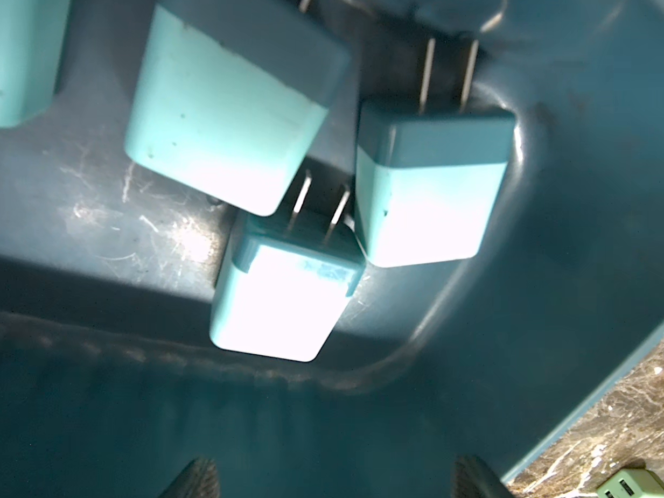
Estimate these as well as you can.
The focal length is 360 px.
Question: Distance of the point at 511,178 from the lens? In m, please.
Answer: 0.138m.

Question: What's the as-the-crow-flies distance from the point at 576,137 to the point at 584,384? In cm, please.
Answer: 7.3cm.

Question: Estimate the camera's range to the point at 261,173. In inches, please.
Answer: 3.7in.

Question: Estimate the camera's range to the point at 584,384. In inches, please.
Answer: 4.4in.

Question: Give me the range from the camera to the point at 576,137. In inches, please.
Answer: 4.5in.

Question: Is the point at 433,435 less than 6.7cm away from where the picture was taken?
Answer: No.

